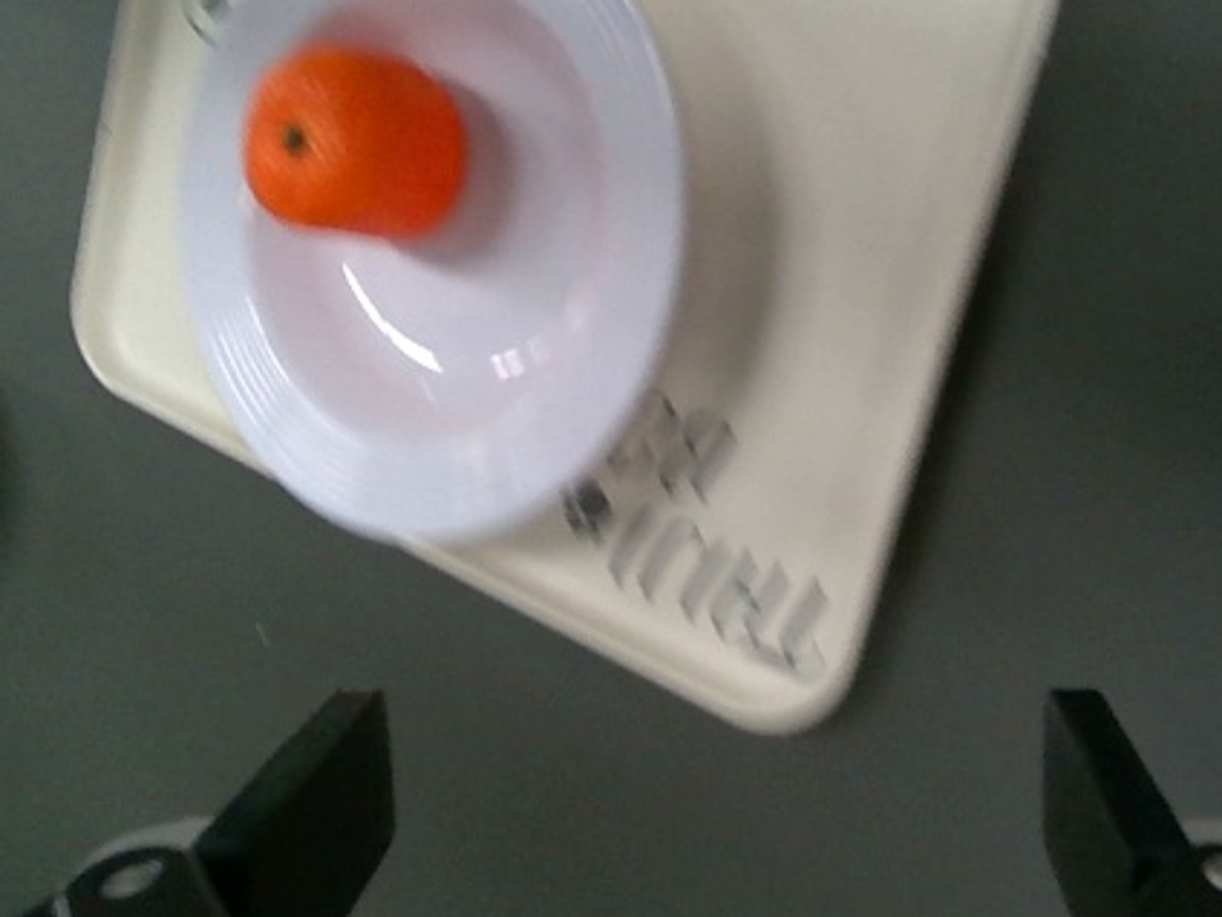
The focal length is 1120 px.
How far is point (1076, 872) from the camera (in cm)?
13.0
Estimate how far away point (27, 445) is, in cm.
52.8
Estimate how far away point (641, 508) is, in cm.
38.0
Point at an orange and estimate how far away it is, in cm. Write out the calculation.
Location: (353, 136)
Opposite edges: (245, 127), (465, 155)
Size in pixels = sqrt((465 - 245)^2 + (155 - 127)^2) = 222 px
Actual size: about 7.1 cm
Distance from the camera = focal length * actual size / size in pixels = 1120 * 7.1 / 222 = 35.8 cm
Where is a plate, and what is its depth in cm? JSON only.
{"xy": [425, 387], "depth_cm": 42.0}
